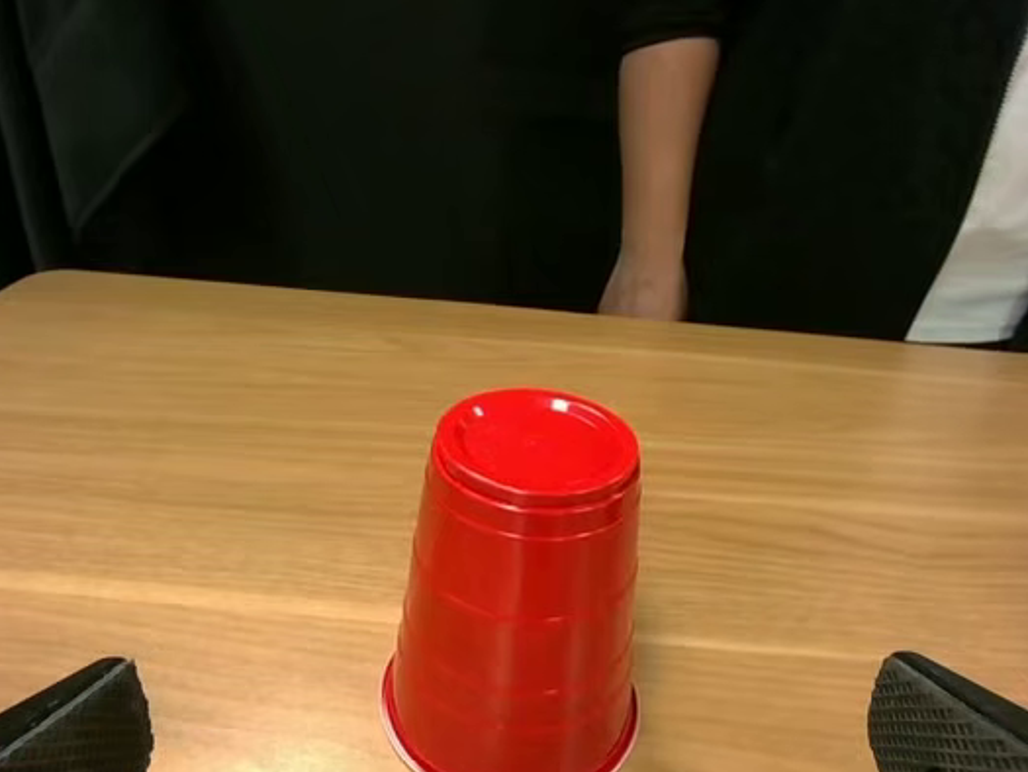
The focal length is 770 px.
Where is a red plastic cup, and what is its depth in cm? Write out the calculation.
Pixel: (510, 710)
Edge pixels: (407, 598), (632, 600)
Apparent size = √((632 − 407)² + (600 − 598)²) = 225 px
True size ≈ 7.2 cm
Distance from the camera = focal length × true size ÷ apparent size = 770 × 7.2 ÷ 225 = 24.6 cm
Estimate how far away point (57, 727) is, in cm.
6.9
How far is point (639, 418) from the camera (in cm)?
48.0
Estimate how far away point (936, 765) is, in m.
0.07
